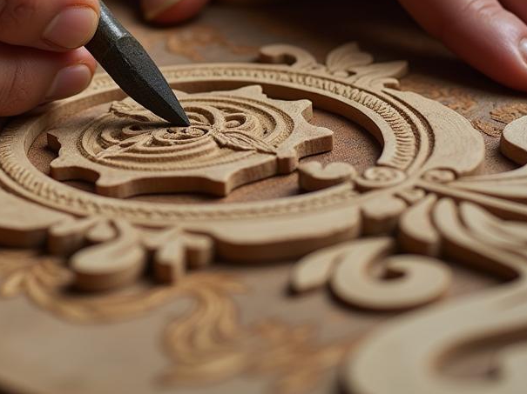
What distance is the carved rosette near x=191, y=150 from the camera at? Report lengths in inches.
16.6 inches
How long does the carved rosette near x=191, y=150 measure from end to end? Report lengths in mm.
73 millimeters
